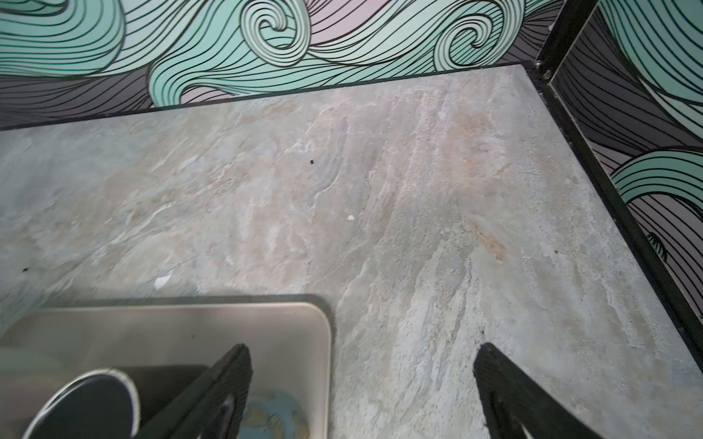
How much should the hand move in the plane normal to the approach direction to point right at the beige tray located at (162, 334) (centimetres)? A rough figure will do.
left by 22, down by 15

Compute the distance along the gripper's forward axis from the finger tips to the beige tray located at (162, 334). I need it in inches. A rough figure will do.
5

